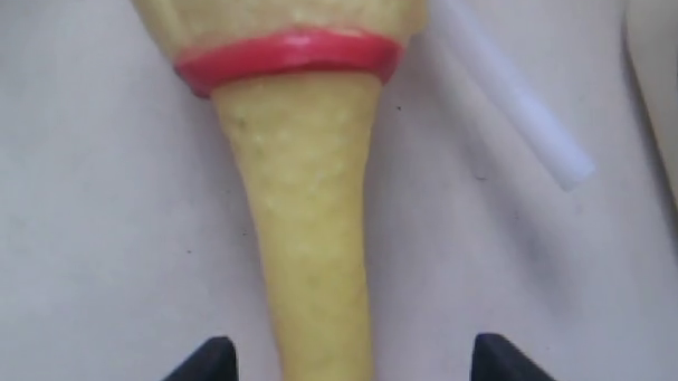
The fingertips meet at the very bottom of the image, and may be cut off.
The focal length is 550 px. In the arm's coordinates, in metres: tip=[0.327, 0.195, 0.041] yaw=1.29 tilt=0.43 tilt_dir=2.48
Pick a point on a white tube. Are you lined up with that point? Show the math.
White tube: at (455, 25)
Going straight down, the gripper lands at: (349, 370)
Error right in the image ≈ 0.045 m
Error up in the image ≈ 0.106 m
Image right, in the arm's axes = (cos(yaw), sin(yaw)) = (cos(1.29), sin(1.29)) = (0.277, 0.961)
Image up, in the arm's axes = (-sin(yaw), cos(yaw)) = (-0.961, 0.277)
Move = error right * image right + error up * image up = 0.045 * (0.277, 0.961) + 0.106 * (-0.961, 0.277) = (-0.089, 0.073) m
New position = tip + move = (0.327, 0.195) + (-0.089, 0.073) = (0.238, 0.268) m
Length of the move = sqrt((-0.089)^2 + 0.073^2) = 0.115 m
Lined up (within 0.02 m)? 0.115 >= 0.02, so no
